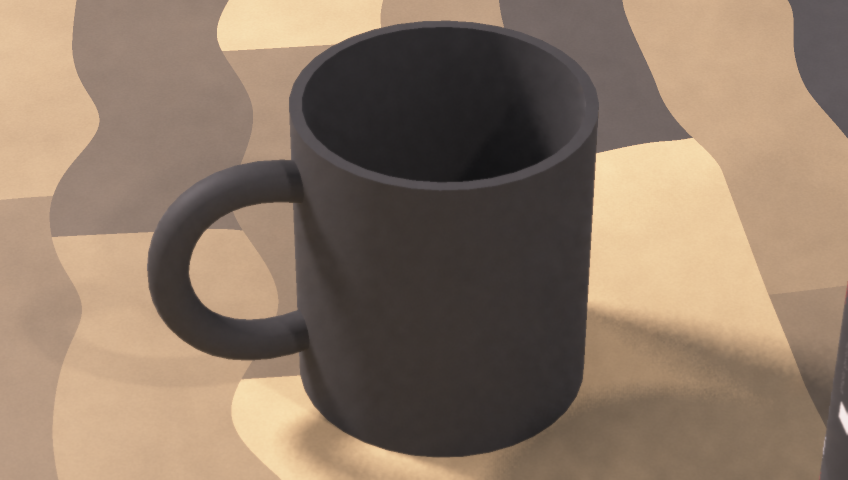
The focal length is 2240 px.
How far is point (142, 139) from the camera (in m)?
0.649
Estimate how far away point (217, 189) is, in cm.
51.1
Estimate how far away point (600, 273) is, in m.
0.598
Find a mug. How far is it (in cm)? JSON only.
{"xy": [418, 264], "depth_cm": 50.5}
